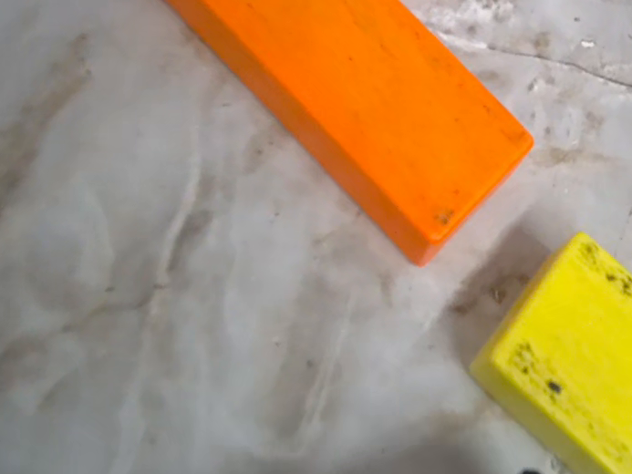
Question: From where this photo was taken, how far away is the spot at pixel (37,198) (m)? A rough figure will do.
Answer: 0.11 m

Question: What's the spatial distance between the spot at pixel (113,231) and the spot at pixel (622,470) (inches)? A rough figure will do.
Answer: 3 in

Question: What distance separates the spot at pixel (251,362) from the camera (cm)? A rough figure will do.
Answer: 11 cm

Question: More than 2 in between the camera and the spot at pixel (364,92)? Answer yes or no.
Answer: Yes

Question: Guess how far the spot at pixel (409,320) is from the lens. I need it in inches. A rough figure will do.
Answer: 4 in

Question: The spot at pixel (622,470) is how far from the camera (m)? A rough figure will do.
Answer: 0.09 m

